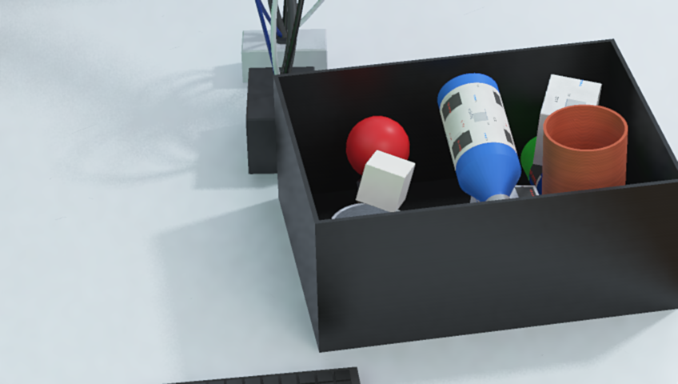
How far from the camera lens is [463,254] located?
2.523 metres

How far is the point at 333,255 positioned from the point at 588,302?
0.298m

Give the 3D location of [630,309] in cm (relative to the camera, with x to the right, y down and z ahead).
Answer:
(31.9, 12.8, 260.4)

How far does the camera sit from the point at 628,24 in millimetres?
3123

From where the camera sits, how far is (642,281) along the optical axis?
258.5 centimetres

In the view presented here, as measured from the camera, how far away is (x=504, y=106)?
2.785m

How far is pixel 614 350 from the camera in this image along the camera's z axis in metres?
2.557

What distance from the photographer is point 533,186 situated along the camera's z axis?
2.659 metres

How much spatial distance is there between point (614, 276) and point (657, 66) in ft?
1.760

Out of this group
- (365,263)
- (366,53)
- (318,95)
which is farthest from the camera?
(366,53)

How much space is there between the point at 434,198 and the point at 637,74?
0.383m

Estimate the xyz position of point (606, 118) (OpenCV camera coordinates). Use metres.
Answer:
(0.291, -0.080, 2.590)

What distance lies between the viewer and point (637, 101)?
2669mm

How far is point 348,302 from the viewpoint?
8.311ft

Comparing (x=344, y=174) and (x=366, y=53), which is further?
(x=366, y=53)

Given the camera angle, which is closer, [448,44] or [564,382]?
[564,382]

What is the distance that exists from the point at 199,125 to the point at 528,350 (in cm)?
59.3
